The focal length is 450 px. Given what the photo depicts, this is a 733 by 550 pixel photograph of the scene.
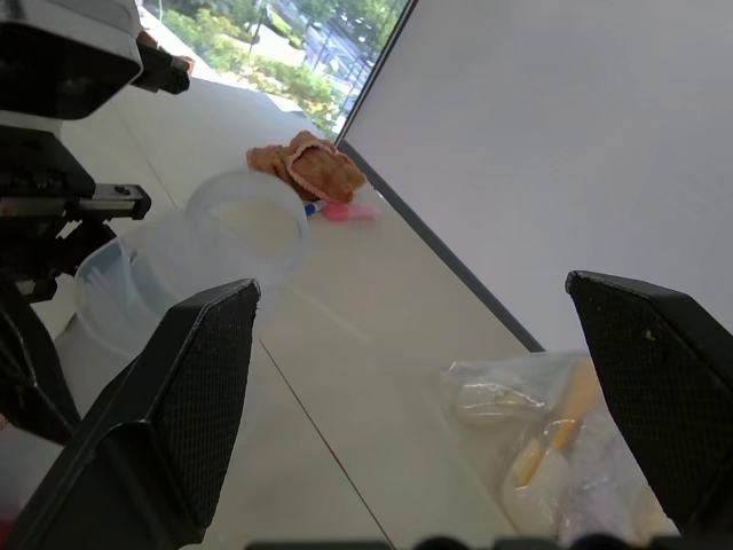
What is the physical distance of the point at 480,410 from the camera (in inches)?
15.93

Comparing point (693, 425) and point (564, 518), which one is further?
point (564, 518)

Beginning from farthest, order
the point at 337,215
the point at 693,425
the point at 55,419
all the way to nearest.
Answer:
1. the point at 337,215
2. the point at 55,419
3. the point at 693,425

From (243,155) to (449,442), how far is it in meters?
0.489

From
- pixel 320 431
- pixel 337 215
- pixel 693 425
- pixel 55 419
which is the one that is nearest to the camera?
pixel 693 425

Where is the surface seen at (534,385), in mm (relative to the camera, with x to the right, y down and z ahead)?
(172, 105, 445)

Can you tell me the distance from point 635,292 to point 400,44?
942 millimetres

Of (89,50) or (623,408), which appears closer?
(623,408)

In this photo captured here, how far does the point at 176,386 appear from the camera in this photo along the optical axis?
0.063 meters

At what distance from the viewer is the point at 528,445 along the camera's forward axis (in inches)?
15.65

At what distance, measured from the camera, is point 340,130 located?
102.5cm

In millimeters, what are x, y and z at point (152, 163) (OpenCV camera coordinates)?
(-237, -133, 519)

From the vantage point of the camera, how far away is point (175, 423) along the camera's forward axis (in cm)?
6.3

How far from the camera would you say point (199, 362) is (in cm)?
7.0

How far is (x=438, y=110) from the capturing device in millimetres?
846

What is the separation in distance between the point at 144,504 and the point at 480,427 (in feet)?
1.247

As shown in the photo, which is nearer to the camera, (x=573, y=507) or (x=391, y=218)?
(x=573, y=507)

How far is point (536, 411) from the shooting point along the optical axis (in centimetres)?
42.1

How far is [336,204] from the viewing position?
0.637 m

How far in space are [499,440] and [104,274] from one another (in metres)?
0.361

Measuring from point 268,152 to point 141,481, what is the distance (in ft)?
1.809

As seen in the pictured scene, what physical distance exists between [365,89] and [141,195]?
857 millimetres

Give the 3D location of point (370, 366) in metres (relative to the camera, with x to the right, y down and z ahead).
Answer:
(0.010, 0.081, 0.418)
